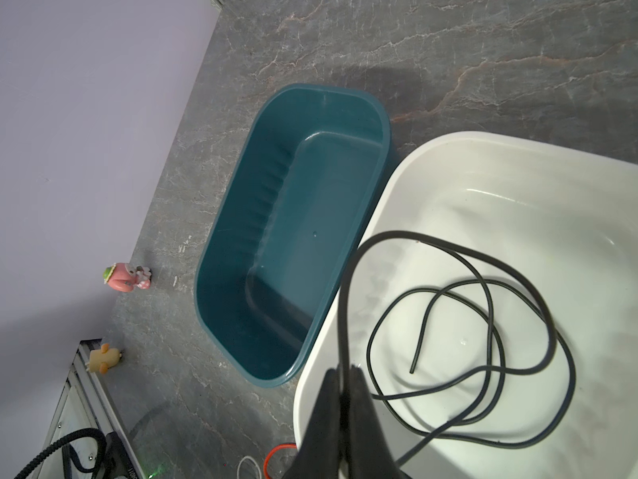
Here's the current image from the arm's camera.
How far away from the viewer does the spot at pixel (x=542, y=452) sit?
162 mm
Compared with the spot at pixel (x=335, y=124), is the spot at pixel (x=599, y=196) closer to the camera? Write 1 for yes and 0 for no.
1
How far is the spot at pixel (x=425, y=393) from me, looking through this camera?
208 mm
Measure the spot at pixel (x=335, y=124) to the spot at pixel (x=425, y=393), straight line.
249 mm
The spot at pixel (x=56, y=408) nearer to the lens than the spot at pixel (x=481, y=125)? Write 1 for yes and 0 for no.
0
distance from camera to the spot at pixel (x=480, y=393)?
187 mm
